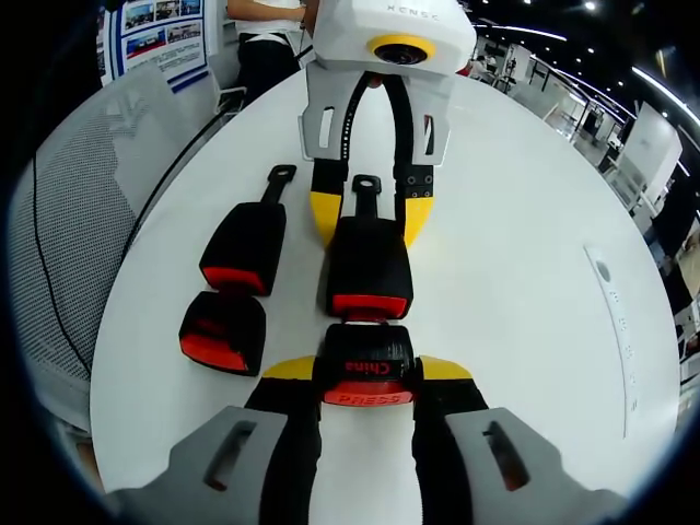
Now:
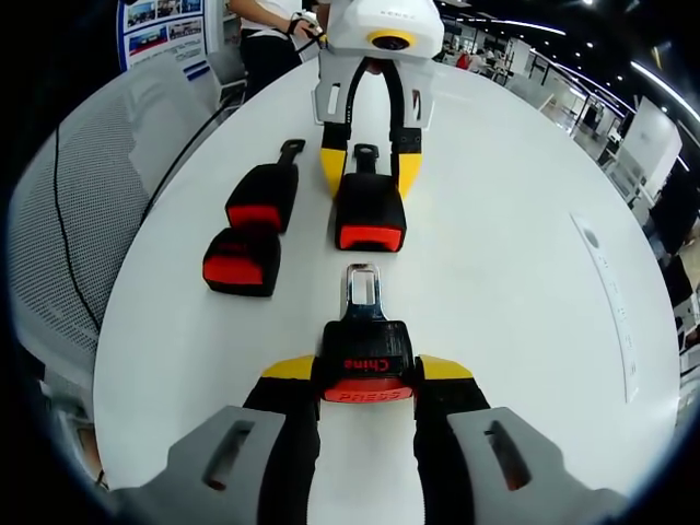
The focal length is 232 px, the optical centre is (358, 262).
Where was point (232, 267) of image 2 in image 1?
[211, 349]
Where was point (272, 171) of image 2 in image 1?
[256, 212]
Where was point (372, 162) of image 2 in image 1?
[373, 199]
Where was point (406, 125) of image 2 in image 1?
[415, 161]
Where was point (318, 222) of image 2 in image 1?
[309, 280]
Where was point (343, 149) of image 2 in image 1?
[339, 193]
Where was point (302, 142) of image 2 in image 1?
[293, 169]
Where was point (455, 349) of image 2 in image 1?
hidden
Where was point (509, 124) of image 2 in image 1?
[518, 140]
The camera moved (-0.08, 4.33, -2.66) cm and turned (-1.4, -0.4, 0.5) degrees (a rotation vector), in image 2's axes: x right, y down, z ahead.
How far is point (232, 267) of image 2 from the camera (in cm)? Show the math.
Match in image 1: (211, 349)
Lens distortion: too large to triangulate
Depth by eye ≈ 13.2 cm
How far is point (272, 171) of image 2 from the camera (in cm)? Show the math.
Match in image 1: (256, 212)
Lens distortion: too large to triangulate
Depth by eye ≈ 18.5 cm
